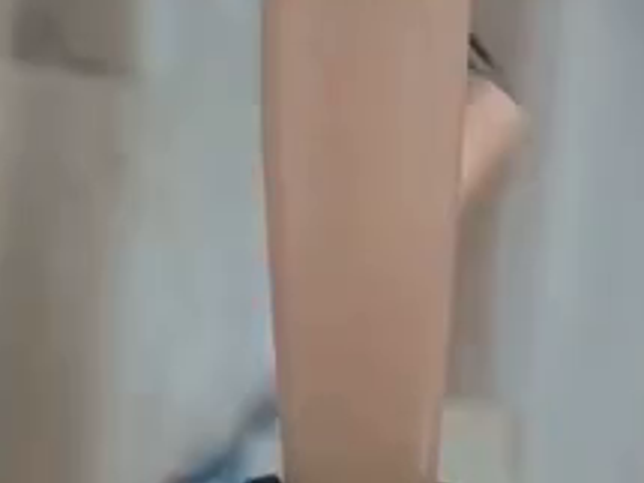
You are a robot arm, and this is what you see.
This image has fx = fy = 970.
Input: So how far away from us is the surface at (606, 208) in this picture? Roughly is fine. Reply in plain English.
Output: The surface at (606, 208) sits 34 cm from the camera.
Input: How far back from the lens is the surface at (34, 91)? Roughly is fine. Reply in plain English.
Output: The surface at (34, 91) has a depth from the camera of 29 cm.
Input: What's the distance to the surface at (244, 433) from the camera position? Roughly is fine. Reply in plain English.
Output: Along the camera's viewing axis, the surface at (244, 433) is 30 cm out.
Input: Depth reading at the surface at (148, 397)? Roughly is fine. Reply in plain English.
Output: The distance between the lens and the surface at (148, 397) is 29 cm.
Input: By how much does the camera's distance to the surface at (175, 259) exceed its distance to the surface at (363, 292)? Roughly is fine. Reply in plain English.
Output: Behind the surface at (363, 292), at a greater camera distance, sits the surface at (175, 259), by 19 cm.
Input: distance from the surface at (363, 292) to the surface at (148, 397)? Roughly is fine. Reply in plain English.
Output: The 3D distance between the surface at (363, 292) and the surface at (148, 397) comes to 20 cm.
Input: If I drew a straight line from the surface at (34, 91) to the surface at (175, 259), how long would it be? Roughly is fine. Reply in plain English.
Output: The segment joining the surface at (34, 91) and the surface at (175, 259) has a length of 6 cm.
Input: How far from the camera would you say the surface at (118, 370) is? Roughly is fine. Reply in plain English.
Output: Measured from the camera, the surface at (118, 370) is 29 cm away.
